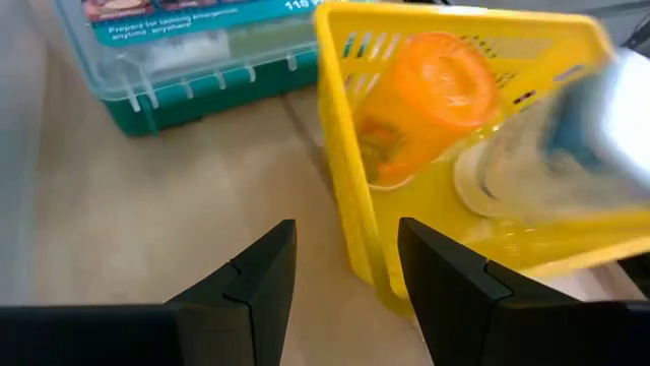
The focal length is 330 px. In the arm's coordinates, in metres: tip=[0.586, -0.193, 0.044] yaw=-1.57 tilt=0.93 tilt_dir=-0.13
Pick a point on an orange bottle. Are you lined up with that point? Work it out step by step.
Orange bottle: at (427, 93)
Where the gripper would land if it went straight down: (354, 239)
Error right in the picture ≈ 0.022 m
Error up in the picture ≈ 0.047 m
Picture right, in the arm's axes = (cos(yaw), sin(yaw)) = (cos(-1.57), sin(-1.57)) = (0.001, -1.000)
Picture up, in the arm's axes = (-sin(yaw), cos(yaw)) = (1.000, 0.001)
Move = error right * picture right + error up * picture up = 0.022 * (0.001, -1.000) + 0.047 * (1.000, 0.001) = (0.047, -0.022) m
Target = tip + move = (0.586, -0.193) + (0.047, -0.022) = (0.633, -0.215) m
Distance to move = sqrt(0.047^2 + (-0.022)^2) = 0.052 m
Lined up (within 0.02 m)? 0.052 >= 0.02, so no
